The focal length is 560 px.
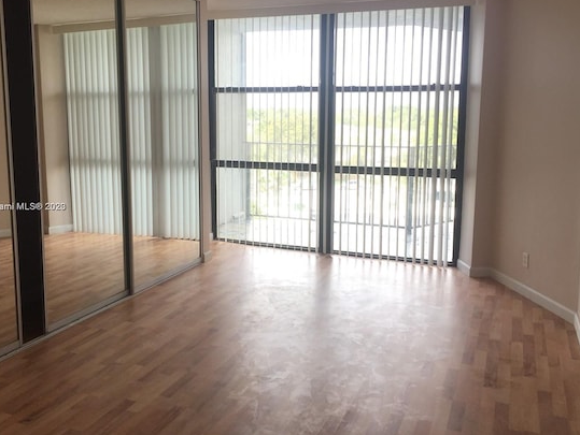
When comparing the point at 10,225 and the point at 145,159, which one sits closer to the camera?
the point at 10,225

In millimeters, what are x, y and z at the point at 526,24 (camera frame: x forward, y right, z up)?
(4834, 2026, 1660)

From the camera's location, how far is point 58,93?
3916mm

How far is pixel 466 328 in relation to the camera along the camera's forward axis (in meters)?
4.21

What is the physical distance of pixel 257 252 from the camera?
6441 mm

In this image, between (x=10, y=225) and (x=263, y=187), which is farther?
(x=263, y=187)

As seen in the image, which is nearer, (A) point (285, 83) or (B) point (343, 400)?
(B) point (343, 400)

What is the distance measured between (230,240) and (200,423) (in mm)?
4134

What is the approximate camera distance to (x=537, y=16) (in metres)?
4.70

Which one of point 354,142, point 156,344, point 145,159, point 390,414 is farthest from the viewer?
point 354,142

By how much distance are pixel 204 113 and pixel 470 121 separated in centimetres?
265

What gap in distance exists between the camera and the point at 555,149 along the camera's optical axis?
449cm

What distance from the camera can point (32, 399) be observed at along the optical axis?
3.06 m

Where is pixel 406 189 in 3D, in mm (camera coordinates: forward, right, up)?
(5893, 1213, 294)

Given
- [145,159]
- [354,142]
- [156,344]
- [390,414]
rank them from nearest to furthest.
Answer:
[390,414] → [156,344] → [145,159] → [354,142]

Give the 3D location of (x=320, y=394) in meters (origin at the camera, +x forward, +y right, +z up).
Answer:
(3.17, 0.17, -0.99)

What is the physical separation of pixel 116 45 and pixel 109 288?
6.46 feet

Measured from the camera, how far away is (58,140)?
3947 mm

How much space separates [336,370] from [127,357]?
135 cm

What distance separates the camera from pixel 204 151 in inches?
228

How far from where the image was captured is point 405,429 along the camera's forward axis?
2839 millimetres

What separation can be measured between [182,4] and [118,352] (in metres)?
3.25

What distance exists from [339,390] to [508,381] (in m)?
1.02
